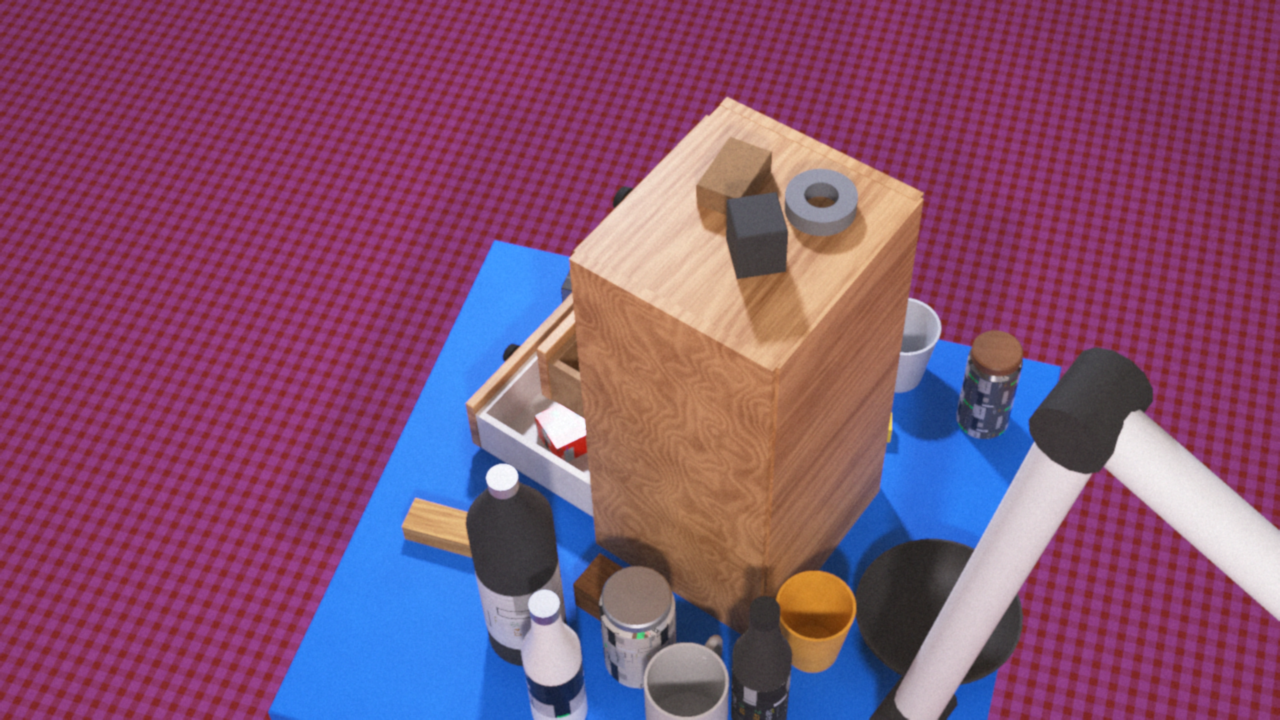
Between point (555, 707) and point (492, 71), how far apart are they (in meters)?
2.117

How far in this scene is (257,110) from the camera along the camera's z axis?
3.603m

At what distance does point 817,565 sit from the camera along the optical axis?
1935 millimetres

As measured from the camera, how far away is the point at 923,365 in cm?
205.5

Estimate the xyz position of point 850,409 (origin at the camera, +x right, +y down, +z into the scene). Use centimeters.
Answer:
(21.3, 5.0, 174.4)

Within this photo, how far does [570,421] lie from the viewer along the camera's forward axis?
2.020m

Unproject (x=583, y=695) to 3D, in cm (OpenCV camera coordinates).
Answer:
(-5.9, 35.3, 181.1)

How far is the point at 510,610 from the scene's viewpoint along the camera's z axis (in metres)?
1.788

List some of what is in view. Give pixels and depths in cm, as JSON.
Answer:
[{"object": "cup", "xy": [815, 618], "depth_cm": 189.4}, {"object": "mug", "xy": [687, 683], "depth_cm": 184.2}]

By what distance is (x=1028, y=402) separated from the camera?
6.829 ft

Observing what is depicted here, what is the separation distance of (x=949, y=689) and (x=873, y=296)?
0.369m

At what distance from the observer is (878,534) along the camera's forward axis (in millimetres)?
1976

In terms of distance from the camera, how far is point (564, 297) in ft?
7.139

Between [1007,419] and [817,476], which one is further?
[1007,419]

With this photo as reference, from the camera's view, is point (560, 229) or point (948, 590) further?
point (560, 229)

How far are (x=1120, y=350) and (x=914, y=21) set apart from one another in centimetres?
94.4

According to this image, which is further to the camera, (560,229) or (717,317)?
(560,229)

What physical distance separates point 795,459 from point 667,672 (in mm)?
299
